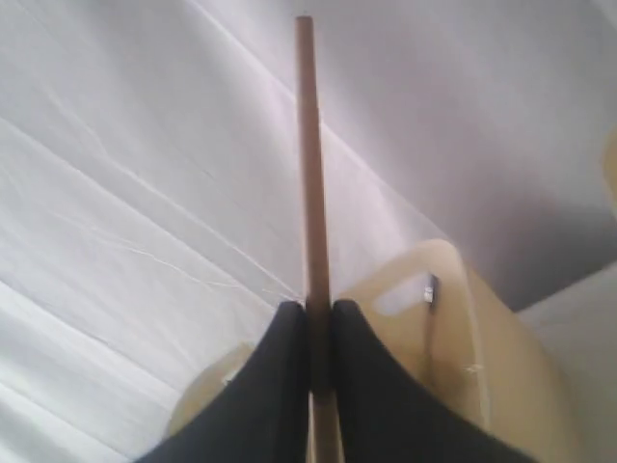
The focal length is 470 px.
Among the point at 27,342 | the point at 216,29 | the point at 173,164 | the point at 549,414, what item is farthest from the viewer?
the point at 27,342

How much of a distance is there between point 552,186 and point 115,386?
2.469ft

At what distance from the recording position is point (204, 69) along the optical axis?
0.481 m

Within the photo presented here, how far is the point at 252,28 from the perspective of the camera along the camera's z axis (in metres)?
0.448

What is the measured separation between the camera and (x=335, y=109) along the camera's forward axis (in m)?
0.472

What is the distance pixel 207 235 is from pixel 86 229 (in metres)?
0.168

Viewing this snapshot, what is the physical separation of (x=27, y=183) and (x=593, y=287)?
0.650m

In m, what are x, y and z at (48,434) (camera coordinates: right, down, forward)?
(-0.518, 0.447, 0.959)

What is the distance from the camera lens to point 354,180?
20.22 inches

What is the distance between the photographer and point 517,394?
318 mm

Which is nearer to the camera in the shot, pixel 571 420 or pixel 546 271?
pixel 571 420

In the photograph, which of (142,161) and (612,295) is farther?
(142,161)

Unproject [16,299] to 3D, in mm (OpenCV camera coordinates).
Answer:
(-446, 135, 736)

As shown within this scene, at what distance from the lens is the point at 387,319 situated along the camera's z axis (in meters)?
0.482

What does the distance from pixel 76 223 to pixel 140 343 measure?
234 millimetres

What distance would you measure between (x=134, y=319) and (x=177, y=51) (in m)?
0.430

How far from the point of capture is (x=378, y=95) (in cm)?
45.8

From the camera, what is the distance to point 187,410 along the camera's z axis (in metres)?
0.639

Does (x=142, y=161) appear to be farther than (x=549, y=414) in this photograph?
Yes

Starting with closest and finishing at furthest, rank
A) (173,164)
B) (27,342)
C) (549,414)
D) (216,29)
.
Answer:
(549,414)
(216,29)
(173,164)
(27,342)

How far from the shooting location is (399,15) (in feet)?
1.373

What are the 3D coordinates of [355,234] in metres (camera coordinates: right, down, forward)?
(0.056, 0.028, 0.553)

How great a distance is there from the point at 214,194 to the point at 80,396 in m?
0.551
